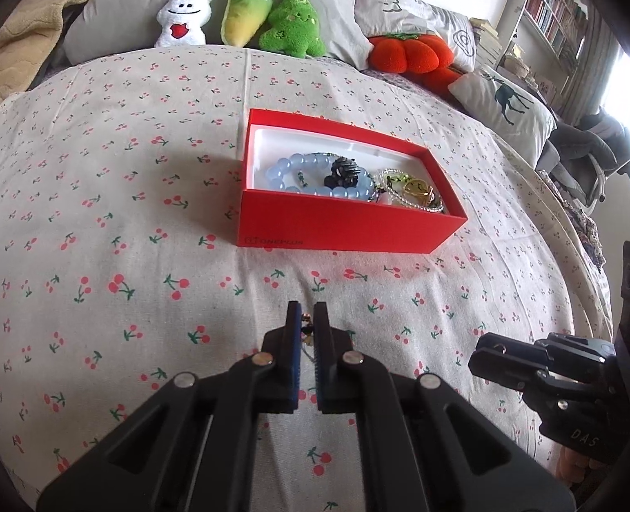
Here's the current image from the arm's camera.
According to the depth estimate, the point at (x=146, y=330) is 11.1 cm from the camera.
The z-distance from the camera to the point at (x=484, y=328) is 18.3 cm.
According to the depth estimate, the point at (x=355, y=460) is 10.6 cm from the camera.
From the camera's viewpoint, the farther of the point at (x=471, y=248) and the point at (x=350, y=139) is the point at (x=471, y=248).
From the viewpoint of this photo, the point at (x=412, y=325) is 16.9 cm away.
